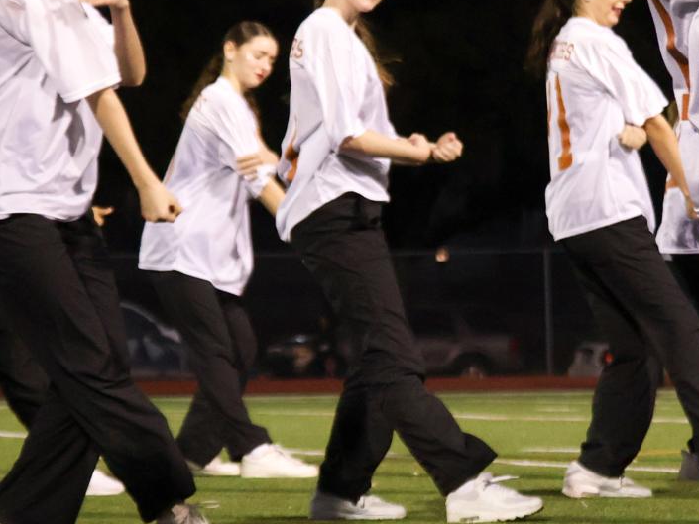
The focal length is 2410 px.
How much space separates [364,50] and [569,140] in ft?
3.69

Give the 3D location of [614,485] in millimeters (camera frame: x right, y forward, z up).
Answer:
(1089, 9935, -924)

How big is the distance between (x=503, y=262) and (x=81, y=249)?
67.5 ft

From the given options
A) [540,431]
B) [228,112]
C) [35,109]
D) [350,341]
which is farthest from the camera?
[540,431]

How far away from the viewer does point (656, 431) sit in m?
15.2

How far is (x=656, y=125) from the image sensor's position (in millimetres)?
9649

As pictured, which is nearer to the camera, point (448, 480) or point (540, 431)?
point (448, 480)

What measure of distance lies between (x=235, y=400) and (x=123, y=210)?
1151 inches

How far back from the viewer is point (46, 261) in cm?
717

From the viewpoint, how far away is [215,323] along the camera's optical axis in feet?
38.5

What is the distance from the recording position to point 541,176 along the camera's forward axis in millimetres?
37516

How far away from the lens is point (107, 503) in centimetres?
1033

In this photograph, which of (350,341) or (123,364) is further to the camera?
(350,341)

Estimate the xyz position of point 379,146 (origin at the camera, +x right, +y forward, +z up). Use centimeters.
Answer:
(11, 876, 42)

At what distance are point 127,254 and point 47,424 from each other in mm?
24808

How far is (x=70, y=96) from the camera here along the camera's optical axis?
7195mm

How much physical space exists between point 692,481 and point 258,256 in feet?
60.7

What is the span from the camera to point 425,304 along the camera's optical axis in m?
28.9

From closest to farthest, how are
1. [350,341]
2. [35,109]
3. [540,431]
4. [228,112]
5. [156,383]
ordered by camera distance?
[35,109], [350,341], [228,112], [540,431], [156,383]

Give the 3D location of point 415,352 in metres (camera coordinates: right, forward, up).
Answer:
(0.24, 8.87, -0.33)

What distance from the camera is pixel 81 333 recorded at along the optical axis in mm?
7146

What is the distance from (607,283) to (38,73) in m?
3.14

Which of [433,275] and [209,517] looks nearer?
[209,517]
